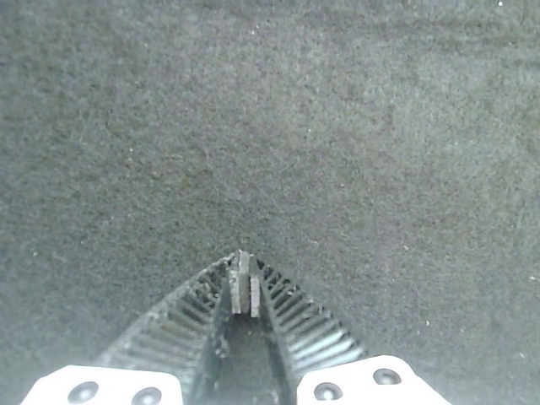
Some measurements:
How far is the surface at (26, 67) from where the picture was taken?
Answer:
around 12.7 cm
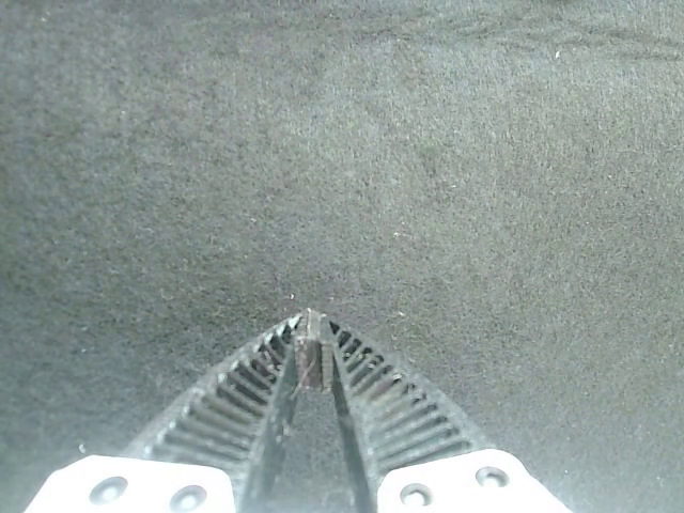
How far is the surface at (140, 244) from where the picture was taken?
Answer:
around 14.1 cm
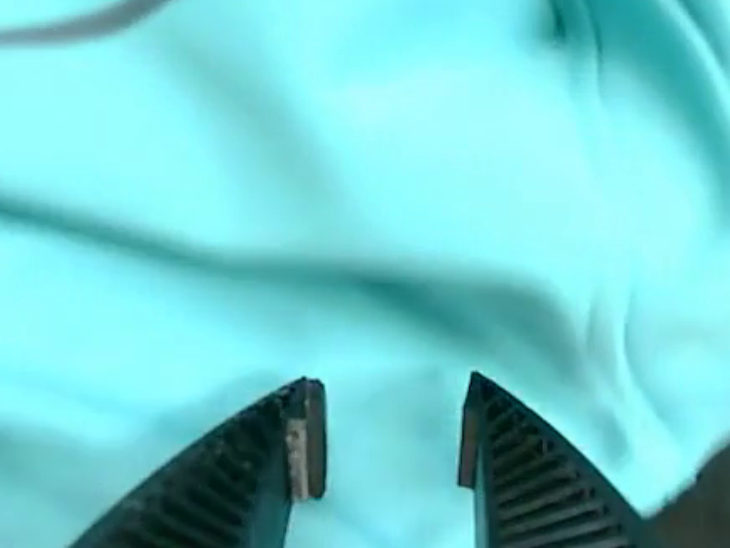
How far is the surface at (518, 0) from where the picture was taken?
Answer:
around 12.6 cm
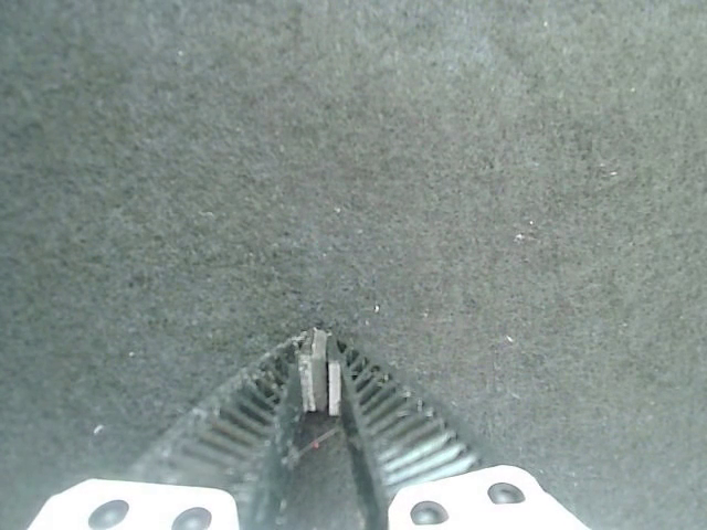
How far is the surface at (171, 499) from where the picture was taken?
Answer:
around 7.3 cm
